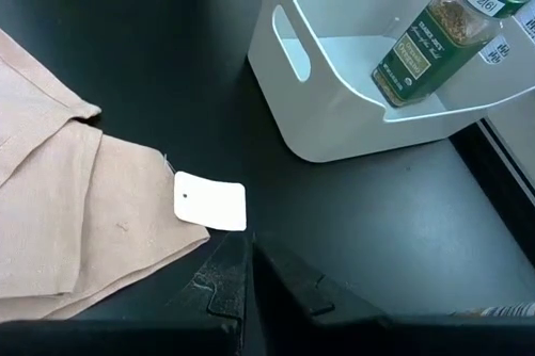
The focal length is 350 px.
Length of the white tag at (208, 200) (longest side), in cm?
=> 5 centimeters.
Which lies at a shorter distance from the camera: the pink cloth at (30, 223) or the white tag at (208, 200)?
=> The pink cloth.
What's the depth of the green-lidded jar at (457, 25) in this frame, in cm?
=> 24 centimeters.
